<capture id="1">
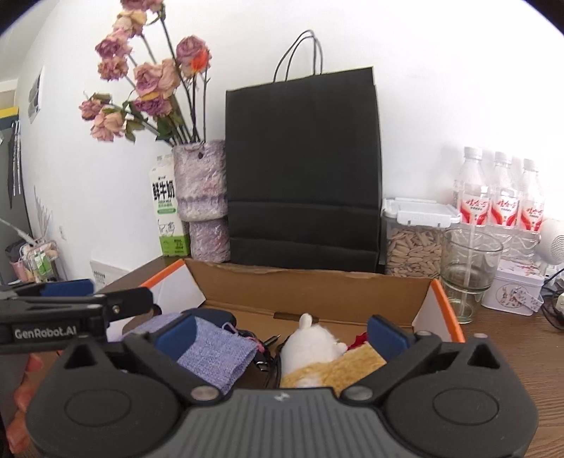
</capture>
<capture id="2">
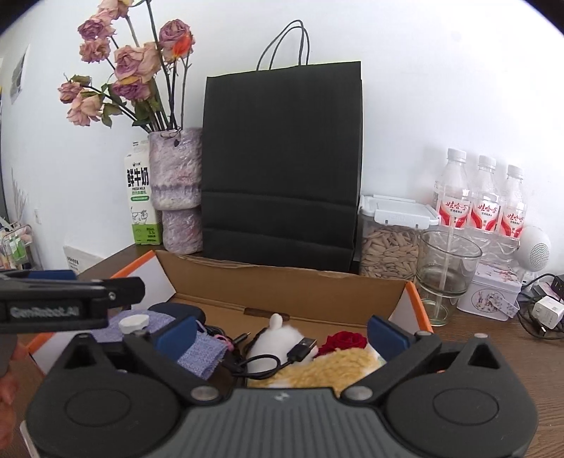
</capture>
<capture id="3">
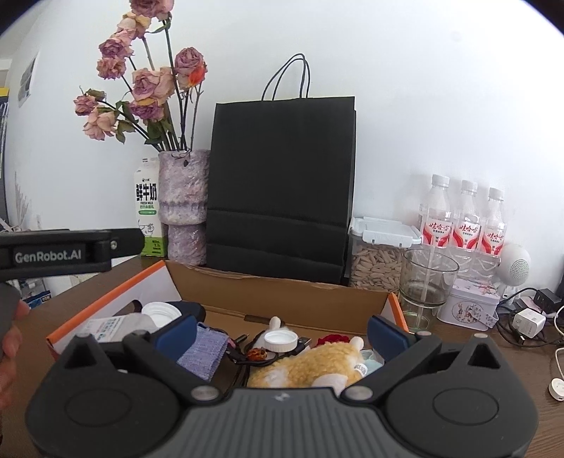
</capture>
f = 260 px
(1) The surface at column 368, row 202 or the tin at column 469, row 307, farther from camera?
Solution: the surface at column 368, row 202
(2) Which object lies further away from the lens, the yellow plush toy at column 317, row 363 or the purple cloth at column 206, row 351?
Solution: the purple cloth
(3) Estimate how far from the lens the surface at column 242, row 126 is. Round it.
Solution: 41 centimeters
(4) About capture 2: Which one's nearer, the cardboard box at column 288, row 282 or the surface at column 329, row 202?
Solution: the cardboard box at column 288, row 282
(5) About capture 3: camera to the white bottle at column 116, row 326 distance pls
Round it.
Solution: 19 centimeters
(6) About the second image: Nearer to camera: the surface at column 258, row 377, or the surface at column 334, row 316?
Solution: the surface at column 258, row 377
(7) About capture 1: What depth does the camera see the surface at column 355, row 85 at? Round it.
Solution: 29 centimeters
